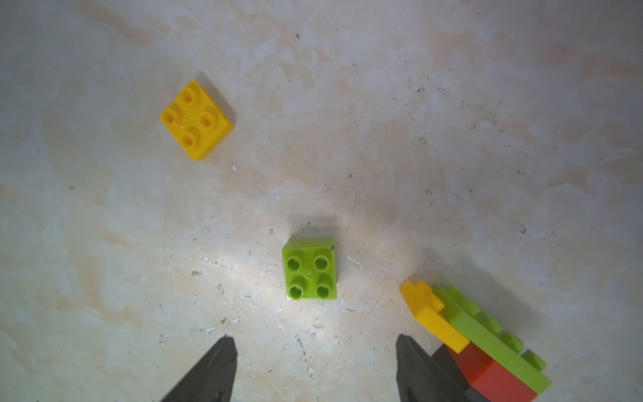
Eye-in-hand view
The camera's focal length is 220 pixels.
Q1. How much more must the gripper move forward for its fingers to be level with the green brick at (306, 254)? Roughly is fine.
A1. The green brick at (306, 254) is 5 cm ahead.

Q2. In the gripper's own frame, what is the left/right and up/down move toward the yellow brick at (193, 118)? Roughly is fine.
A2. Go 8 cm to the left and 8 cm up.

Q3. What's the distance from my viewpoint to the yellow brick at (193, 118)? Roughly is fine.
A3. I'd estimate 14 cm.

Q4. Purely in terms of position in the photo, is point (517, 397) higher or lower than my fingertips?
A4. In the photo, point (517, 397) appears lower than the fingertips.

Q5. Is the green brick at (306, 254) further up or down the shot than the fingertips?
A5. In the shot, the green brick at (306, 254) appears further up.

